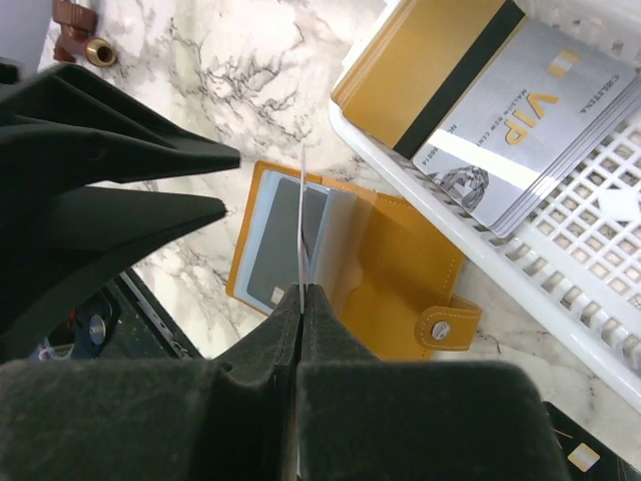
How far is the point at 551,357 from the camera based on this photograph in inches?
7.33

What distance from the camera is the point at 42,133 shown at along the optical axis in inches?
3.99

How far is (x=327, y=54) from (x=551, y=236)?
0.177 metres

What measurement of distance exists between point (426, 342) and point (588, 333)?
0.211 feet

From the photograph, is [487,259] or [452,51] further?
[452,51]

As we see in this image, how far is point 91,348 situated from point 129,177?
351 millimetres

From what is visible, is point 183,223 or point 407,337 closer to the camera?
point 183,223

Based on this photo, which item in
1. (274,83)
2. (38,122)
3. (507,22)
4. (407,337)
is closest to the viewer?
(38,122)

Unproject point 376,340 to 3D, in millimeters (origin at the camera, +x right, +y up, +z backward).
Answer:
(31, -58, -232)

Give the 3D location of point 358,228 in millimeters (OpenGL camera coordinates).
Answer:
(21, 8, -235)

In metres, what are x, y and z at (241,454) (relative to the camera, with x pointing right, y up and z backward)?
(-0.010, -0.026, -0.048)

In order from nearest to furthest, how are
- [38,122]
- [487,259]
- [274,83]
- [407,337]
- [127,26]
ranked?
[38,122] → [487,259] → [407,337] → [274,83] → [127,26]

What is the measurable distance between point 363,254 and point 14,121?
0.173 m

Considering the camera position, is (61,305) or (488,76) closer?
(61,305)

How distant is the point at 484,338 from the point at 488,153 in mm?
94

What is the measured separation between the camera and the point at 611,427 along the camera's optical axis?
0.173 meters

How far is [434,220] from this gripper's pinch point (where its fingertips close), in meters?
0.068

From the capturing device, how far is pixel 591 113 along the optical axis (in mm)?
167

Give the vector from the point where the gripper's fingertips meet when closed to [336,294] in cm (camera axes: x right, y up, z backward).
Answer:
(1.4, -1.1, -8.7)

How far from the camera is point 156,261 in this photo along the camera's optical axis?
0.359 meters

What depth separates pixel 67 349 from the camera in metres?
0.446

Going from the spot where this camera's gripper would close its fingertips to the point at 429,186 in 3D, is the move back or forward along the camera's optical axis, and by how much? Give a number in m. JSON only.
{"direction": "forward", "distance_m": 0.042}

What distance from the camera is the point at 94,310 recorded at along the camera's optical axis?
40.5 centimetres

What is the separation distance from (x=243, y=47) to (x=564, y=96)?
0.228 m

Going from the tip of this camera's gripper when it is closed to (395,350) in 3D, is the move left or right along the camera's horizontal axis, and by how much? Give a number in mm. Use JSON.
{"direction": "right", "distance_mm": 47}

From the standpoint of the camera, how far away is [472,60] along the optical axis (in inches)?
7.50

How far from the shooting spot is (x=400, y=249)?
0.730 ft
